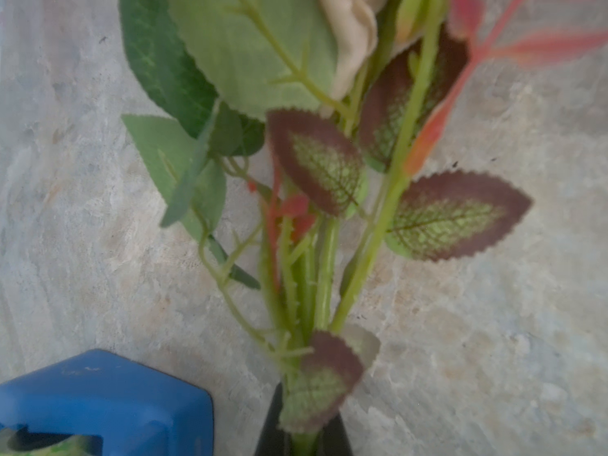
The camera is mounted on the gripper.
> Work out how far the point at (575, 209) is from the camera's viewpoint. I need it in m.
0.094
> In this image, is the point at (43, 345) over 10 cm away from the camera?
Yes.
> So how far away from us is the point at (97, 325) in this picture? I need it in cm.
18.7
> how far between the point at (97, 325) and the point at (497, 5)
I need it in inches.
10.7
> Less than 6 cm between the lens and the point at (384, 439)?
No.
